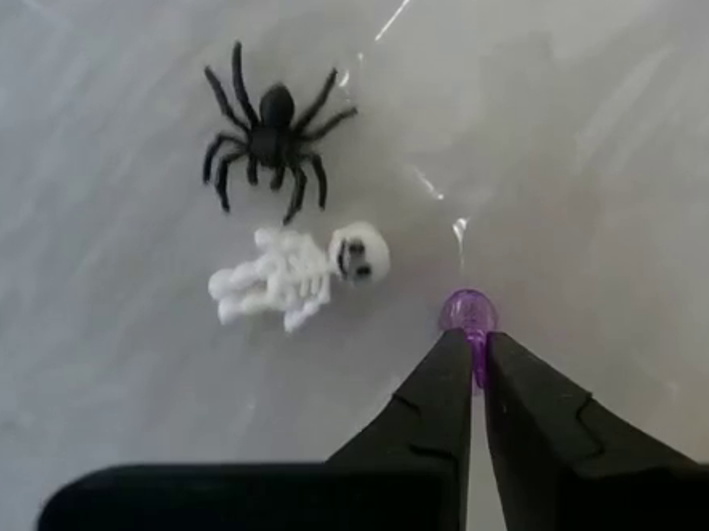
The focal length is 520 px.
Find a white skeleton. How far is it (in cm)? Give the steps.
Pixel: (277, 282)
Edge pixels: (208, 285), (385, 273)
Apparent span = sqrt((385 - 208)^2 + (285 - 273)^2) = 177 px
Physical span ≈ 3.4 cm
Distance from the camera = focal length * physical span / apparent span = 520 * 3.4 / 177 = 10.0 cm
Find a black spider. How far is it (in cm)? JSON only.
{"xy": [274, 146], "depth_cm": 10.0}
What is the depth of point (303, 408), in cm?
11.4
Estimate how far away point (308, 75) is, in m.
0.102
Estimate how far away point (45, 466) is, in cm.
10.5
